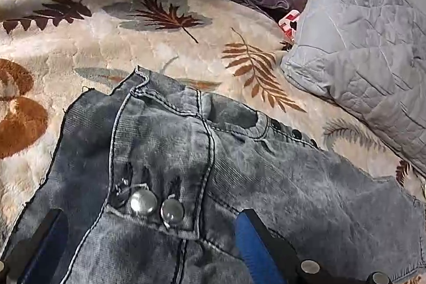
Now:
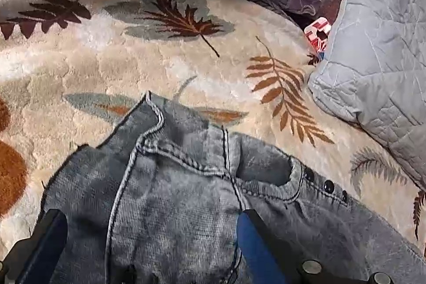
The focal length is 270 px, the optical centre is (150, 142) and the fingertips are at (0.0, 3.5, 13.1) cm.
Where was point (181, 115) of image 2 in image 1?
[163, 82]
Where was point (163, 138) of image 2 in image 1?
[149, 88]
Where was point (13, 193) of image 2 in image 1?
[38, 131]
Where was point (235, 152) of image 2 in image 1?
[206, 104]
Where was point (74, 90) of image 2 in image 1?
[82, 65]
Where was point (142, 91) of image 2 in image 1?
[134, 66]
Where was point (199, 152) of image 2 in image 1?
[177, 104]
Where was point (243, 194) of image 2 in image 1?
[212, 129]
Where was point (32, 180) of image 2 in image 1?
[52, 122]
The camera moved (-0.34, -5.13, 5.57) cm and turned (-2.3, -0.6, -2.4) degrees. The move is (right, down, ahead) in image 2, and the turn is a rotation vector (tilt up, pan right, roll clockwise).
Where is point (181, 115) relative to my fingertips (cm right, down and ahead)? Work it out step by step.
Match in image 1: (163, 82)
Lens distortion: small
With the camera's turn undone = (163, 82) rotated by (2.3, 0.6, 2.4) degrees = (169, 71)
Parallax in y = 71 - 115 = -44 px
Pixels from centre = 71 - 142 = -71 px
Depth = (focal length * move down - pixels from centre * move ahead) / parallax = (270 * (-5.13) - (-71) * 5.57) / (-44) = (-1385.1 - (-395.47)) / (-44) = -989.63 / (-44) = 22.5 cm
Right of the camera = (x - centre x) * depth / focal length = (181 - 150) * 22.5 / 270 = 2.6 cm
Down from the camera = (y - centre y) * depth / focal length = (115 - 142) * 22.5 / 270 = -2.2 cm
From the fingertips = (right, down, depth) - fingertips = (2.6, -2.2, 22.5) - (0.0, 3.5, 13.1) = (2.6, -5.7, 9.4) cm
Between the fingers? no
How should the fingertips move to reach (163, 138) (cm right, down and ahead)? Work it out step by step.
Match in image 1: (149, 88)
Lens distortion: small
With the camera's turn undone = (149, 88) rotated by (2.3, 0.6, 2.4) degrees = (154, 77)
Parallax in y = 77 - 138 = -61 px
Pixels from centre = 77 - 142 = -65 px
Depth = (focal length * move down - pixels from centre * move ahead) / parallax = (270 * (-5.13) - (-65) * 5.57) / (-61) = (-1385.1 - (-362.05)) / (-61) = -1023.05 / (-61) = 16.8 cm
Right of the camera = (x - centre x) * depth / focal length = (163 - 150) * 16.8 / 270 = 0.8 cm
Down from the camera = (y - centre y) * depth / focal length = (138 - 142) * 16.8 / 270 = -0.2 cm
From the fingertips = (right, down, depth) - fingertips = (0.8, -0.2, 16.8) - (0.0, 3.5, 13.1) = (0.8, -3.7, 3.7) cm
Between the fingers? no
